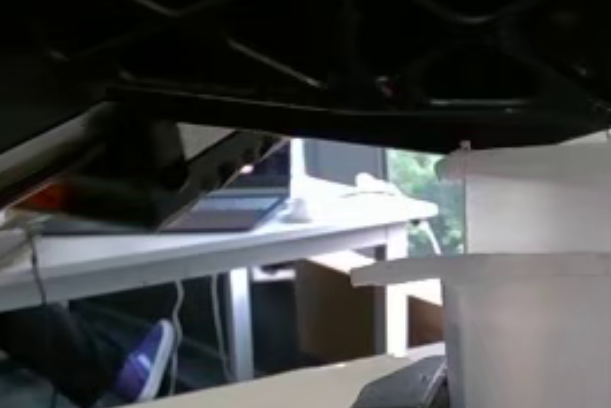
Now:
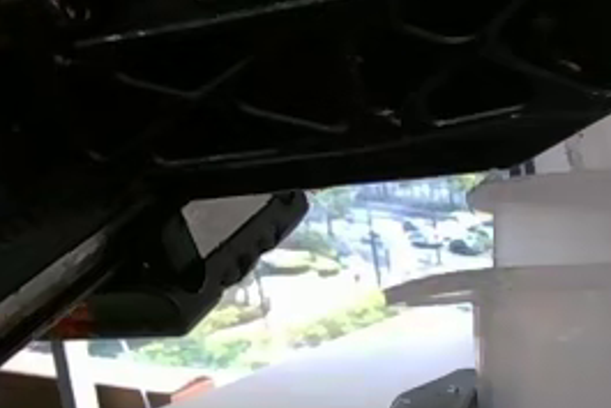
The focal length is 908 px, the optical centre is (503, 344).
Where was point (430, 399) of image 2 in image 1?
on the gripper
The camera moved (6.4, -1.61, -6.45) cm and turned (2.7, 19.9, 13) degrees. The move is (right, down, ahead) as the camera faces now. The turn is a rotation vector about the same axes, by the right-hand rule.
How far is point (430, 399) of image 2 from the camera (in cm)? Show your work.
Match in image 1: it moves with the camera, so can't triangulate
Depth by eye ~ 8.9 cm
